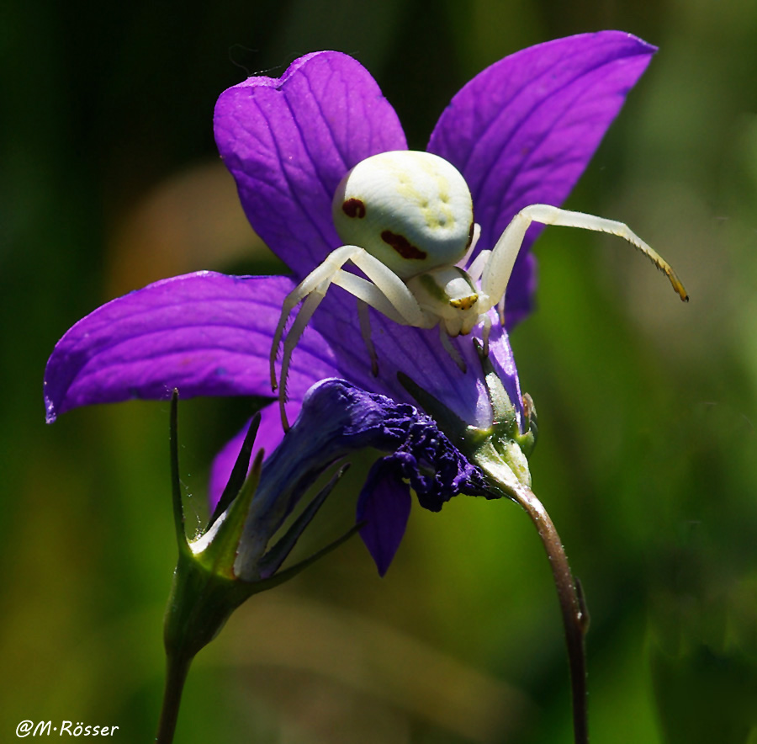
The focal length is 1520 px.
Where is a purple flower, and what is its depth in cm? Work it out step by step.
Pixel: (293, 216)
Edges: (49, 418), (637, 39)
Size in the image = sqrt((637 - 49)^2 + (418 - 39)^2) = 700 px
Real size: about 3.0 cm
Depth = focal length * real size / size in the image = 1520 * 3.0 / 700 = 6.5 cm
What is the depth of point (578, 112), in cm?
6.8
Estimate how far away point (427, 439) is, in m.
0.061
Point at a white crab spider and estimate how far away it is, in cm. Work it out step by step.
Pixel: (421, 254)
Edges: (287, 298), (623, 224)
Size in the image = sqrt((623 - 287)^2 + (298 - 224)^2) = 344 px
Real size: about 1.5 cm
Depth = focal length * real size / size in the image = 1520 * 1.5 / 344 = 6.6 cm
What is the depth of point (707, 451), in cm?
8.6
